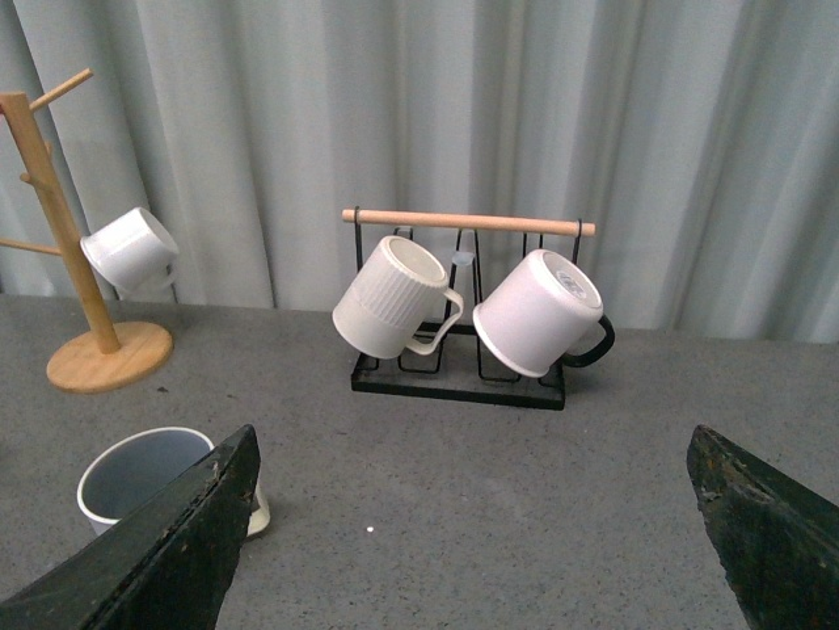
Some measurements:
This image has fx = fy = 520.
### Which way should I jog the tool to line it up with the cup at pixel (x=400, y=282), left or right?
left

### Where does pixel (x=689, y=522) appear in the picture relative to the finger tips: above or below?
below

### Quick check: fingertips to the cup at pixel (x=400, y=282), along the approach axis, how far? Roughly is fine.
35cm

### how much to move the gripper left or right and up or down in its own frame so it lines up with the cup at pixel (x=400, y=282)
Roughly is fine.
left: 3cm and down: 14cm

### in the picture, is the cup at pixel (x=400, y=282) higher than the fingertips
yes

